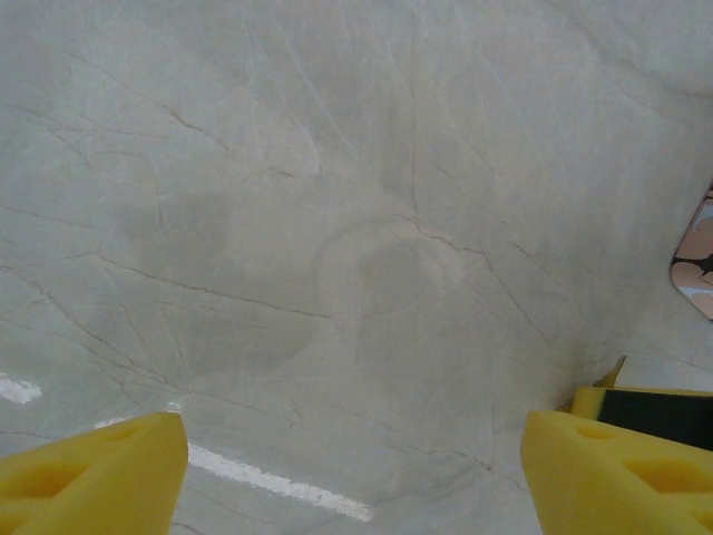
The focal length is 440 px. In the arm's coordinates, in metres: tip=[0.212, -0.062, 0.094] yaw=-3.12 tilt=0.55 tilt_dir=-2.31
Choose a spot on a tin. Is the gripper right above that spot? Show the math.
Tin: pixel (696, 251)
Where the gripper would land: (271, 350)
Offset right in the image ≈ 0.224 m
Offset up in the image ≈ 0.034 m
Image right, in the arm's axes = (cos(yaw), sin(yaw)) = (cos(-3.12), sin(-3.12)) = (-1.000, -0.022)
Image up, in the arm's axes = (-sin(yaw), cos(yaw)) = (0.022, -1.000)
Move = offset right · image right + offset up · image up = 0.224 · (-1.000, -0.022) + 0.034 · (0.022, -1.000) = (-0.223, -0.039) m
New position = tip + move = (0.212, -0.062) + (-0.223, -0.039) = (-0.011, -0.101) m
Length of the move = √((-0.223)² + (-0.039)²) = 0.226 m
Lined up (within 0.02 m)? 0.226 ≥ 0.02, so no
